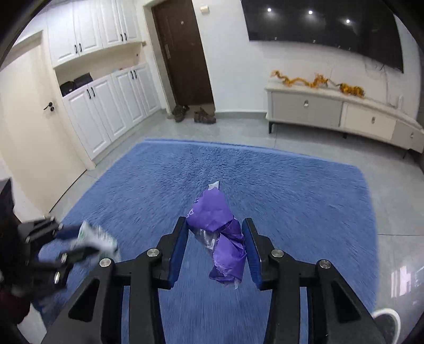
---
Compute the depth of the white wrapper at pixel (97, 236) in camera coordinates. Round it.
It's about 14 cm away.
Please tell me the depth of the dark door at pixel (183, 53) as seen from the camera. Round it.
About 183 cm from the camera.
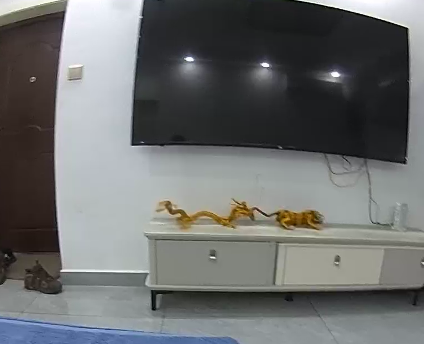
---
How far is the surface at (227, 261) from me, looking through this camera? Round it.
Its depth is about 160 cm.
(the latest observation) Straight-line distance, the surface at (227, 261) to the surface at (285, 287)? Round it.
33 cm
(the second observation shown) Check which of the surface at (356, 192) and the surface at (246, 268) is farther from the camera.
The surface at (356, 192), by depth.
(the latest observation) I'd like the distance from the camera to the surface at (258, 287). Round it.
Roughly 162 cm.
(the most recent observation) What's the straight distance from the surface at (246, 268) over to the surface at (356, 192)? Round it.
Roughly 82 cm in a straight line.
